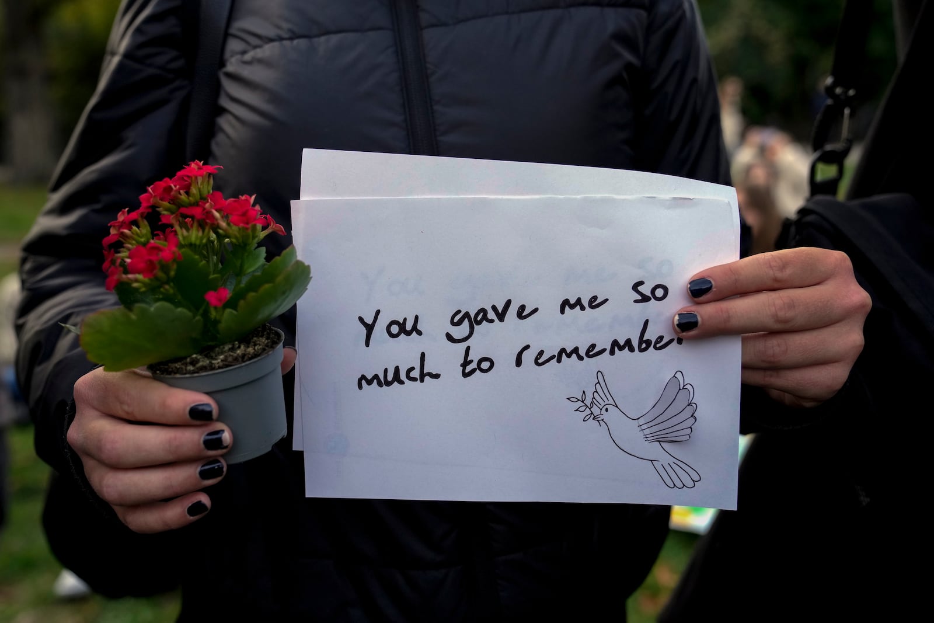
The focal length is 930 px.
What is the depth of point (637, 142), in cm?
55.4
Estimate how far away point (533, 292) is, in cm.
48.7
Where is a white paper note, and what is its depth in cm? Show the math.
Position in the image: (513, 345)
Endpoints: (297, 330), (738, 359)
Apparent size = sqrt((738 - 297)^2 + (359 - 330)^2) = 442 px
Physical size: about 23.0 cm
Depth = focal length * physical size / apparent size = 930 * 23.0 / 442 = 48.4 cm
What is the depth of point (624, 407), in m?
0.494
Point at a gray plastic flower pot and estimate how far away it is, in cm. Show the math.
Position in the image: (245, 402)
Endpoints: (218, 370), (278, 440)
Apparent size = sqrt((278 - 218)^2 + (440 - 370)^2) = 92 px
Physical size: about 4.3 cm
Depth = focal length * physical size / apparent size = 930 * 4.3 / 92 = 43.5 cm
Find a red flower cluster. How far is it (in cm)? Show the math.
Position in the image: (181, 230)
Endpoints: (105, 258), (256, 205)
Apparent size = sqrt((256 - 105)^2 + (258 - 205)^2) = 160 px
Physical size: about 6.9 cm
Depth = focal length * physical size / apparent size = 930 * 6.9 / 160 = 40.1 cm
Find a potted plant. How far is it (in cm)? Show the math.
Position in the image: (201, 300)
Endpoints: (156, 183), (257, 455)
Apparent size = sqrt((257 - 156)^2 + (455 - 183)^2) = 290 px
Physical size: about 12.6 cm
Depth = focal length * physical size / apparent size = 930 * 12.6 / 290 = 40.4 cm
